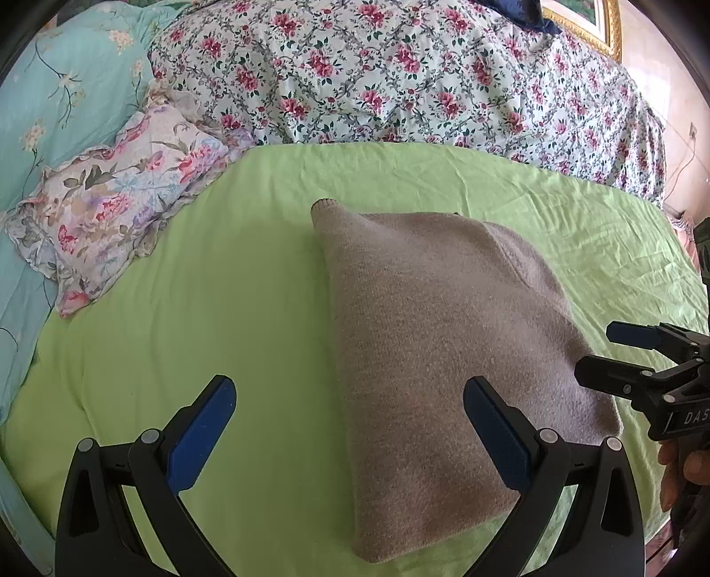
<question>What is the Euclidean distance between the flowered bedspread at <399, 75> and the point at <237, 229>?
A. 674 millimetres
B. 373 millimetres</question>
<answer>B.</answer>
<question>What distance separates the beige knitted garment at <443, 355> from the camera?
A. 298 millimetres
B. 89 millimetres
C. 163 millimetres</question>
<answer>C.</answer>
<question>How far does the point at <438, 265> lie from the point of view of this shot?
A. 61 millimetres
B. 142 millimetres
C. 93 millimetres
D. 217 millimetres</question>
<answer>D.</answer>
<question>What distance is there between the beige knitted garment at <443, 355> and the point at <326, 244>?
A. 46 millimetres
B. 80 millimetres
C. 27 millimetres
D. 138 millimetres</question>
<answer>D.</answer>
<question>How far off is the point at <143, 216> from the green sheet at <221, 289>?
A. 208 millimetres
B. 375 millimetres</question>
<answer>A.</answer>
<question>Quick one: the point at <328, 212> nearer the lens than the flowered bedspread at <399, 75>?
A. No
B. Yes</question>
<answer>B.</answer>
<question>The green sheet at <221, 289> and the point at <448, 202>: which of them is farther from the lens?
A. the point at <448, 202>
B. the green sheet at <221, 289></question>
<answer>A.</answer>
<question>Could you tell me how far apart the point at <200, 134> and the point at <328, 212> really are?
A. 1661 millimetres
B. 585 millimetres
C. 347 millimetres
D. 986 millimetres</question>
<answer>C.</answer>
